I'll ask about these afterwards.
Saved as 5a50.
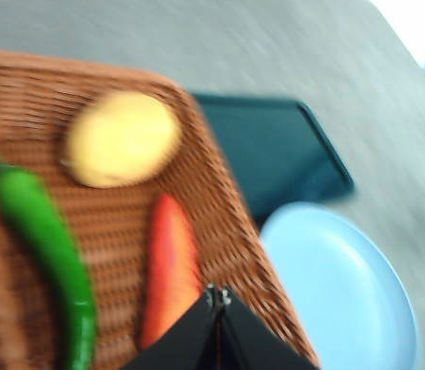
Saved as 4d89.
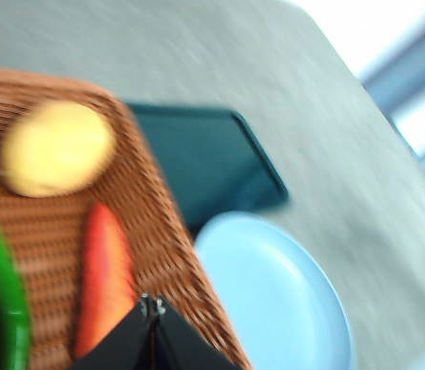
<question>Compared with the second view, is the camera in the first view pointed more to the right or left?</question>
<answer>left</answer>
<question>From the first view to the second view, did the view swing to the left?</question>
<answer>no</answer>
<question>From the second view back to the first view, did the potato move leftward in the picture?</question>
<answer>no</answer>
